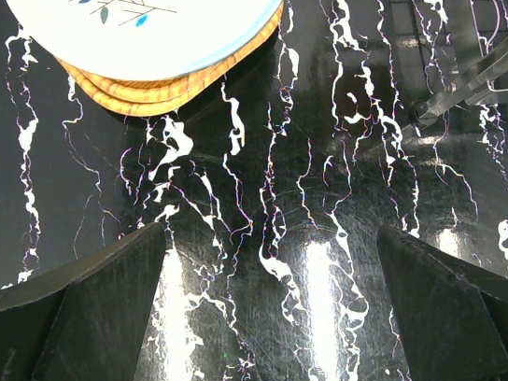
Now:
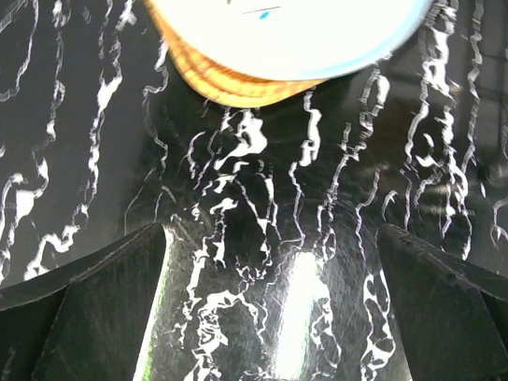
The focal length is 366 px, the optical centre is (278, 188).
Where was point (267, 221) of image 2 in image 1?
[212, 217]
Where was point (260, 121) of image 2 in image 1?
[181, 124]
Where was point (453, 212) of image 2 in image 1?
[393, 160]
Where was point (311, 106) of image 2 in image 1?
[227, 96]
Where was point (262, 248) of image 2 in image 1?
[214, 244]
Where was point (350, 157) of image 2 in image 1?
[278, 134]
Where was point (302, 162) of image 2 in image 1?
[232, 152]
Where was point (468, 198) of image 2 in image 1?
[404, 143]
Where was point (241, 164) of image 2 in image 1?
[173, 169]
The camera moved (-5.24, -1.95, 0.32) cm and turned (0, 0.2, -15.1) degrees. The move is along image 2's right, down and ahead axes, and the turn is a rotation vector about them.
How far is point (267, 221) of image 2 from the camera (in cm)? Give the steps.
Match in image 1: (212, 217)
Lens distortion: small
Corrected for the turn = (212, 217) rotated by (0, -0.2, 15.1) degrees = (205, 199)
Parallax in x = 205 - 267 = -62 px
Pixels from centre = 205 - 278 = -73 px
Depth = (focal length × move right - pixels from centre × move ahead) / parallax = (366 × (-5.24) - (-73) × 0.32) / (-62) = (-1917.84 - (-23.36)) / (-62) = -1894.48 / (-62) = 30.6 cm
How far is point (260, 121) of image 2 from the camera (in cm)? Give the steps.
Match in image 1: (181, 124)
Lens distortion: small
Corrected for the turn = (181, 124) rotated by (0, -0.2, 15.1) degrees = (200, 101)
Parallax in x = 200 - 260 = -60 px
Pixels from centre = 200 - 278 = -78 px
Depth = (focal length × move right - pixels from centre × move ahead) / parallax = (366 × (-5.24) - (-78) × 0.32) / (-60) = (-1917.84 - (-24.96)) / (-60) = -1892.88 / (-60) = 31.5 cm
